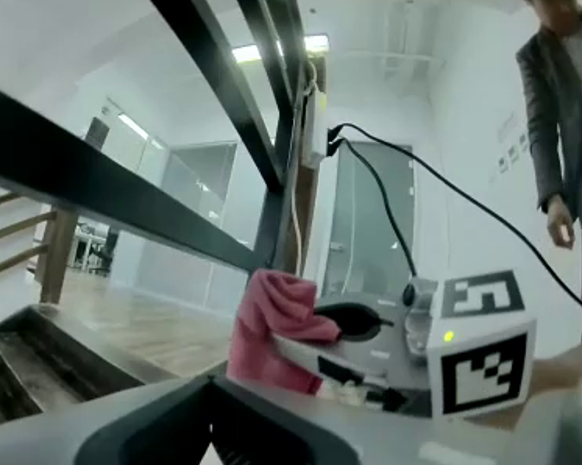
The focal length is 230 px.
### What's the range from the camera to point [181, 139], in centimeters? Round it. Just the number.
316

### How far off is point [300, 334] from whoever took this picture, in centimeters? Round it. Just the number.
18

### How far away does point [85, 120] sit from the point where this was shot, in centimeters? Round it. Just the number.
175

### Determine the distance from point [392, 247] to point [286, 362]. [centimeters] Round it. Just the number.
257

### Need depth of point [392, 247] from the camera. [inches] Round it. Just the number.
100

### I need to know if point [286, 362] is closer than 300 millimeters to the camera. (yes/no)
Yes.

